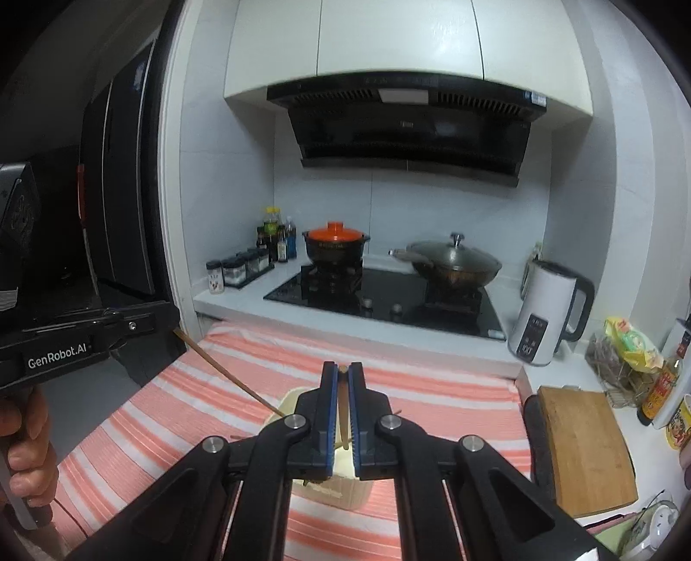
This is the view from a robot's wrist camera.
Prompt: Report the depth value at the spot at pixel (302, 92). (in cm)
Response: 64.9 cm

Prompt: the spot at pixel (476, 124) or the spot at pixel (522, 447) nearer to camera
Response: the spot at pixel (522, 447)

Prompt: How much is the distance from the spot at pixel (232, 152) to the spot at pixel (515, 327) (cm)?
Response: 112.7 cm

Prompt: How far off is the spot at pixel (515, 327) from whoever took this picture (cm)?
Response: 58.5 cm

Prompt: Estimate the distance from the camera to the spot at pixel (481, 350). (in cm)
Response: 60.5 cm

Prompt: Which one is more distant from the lens: the spot at pixel (240, 240) or the spot at pixel (232, 152)?
Response: the spot at pixel (240, 240)

